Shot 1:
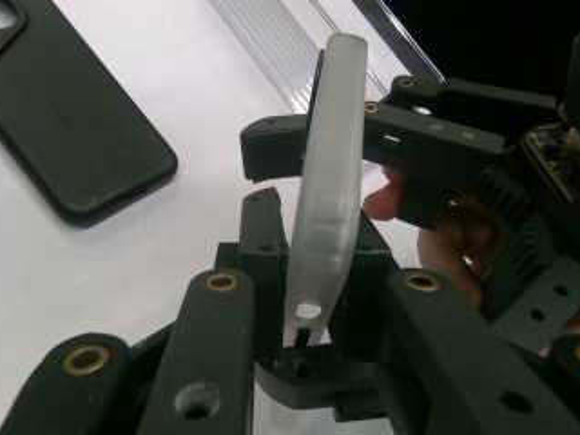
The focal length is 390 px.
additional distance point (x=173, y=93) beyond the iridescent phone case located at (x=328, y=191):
0.197 m.
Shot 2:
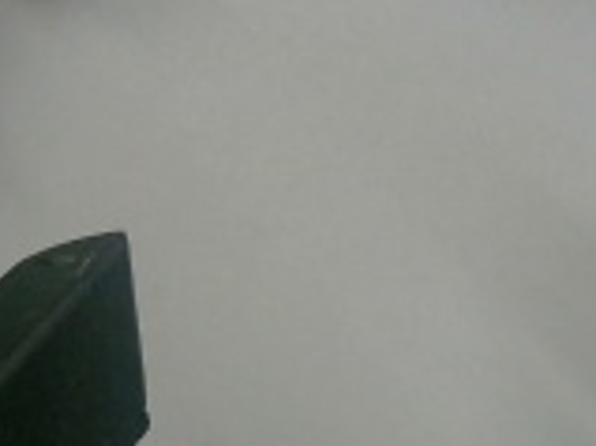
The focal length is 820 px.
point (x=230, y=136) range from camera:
0.259 m.
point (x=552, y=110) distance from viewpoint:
0.211 m.
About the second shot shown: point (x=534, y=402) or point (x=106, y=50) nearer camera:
Point (x=534, y=402).
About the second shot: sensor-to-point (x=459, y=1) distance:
0.246 m.
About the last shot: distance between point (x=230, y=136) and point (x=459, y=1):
0.080 m.
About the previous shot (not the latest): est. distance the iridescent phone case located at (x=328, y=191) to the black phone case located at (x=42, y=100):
0.201 m.
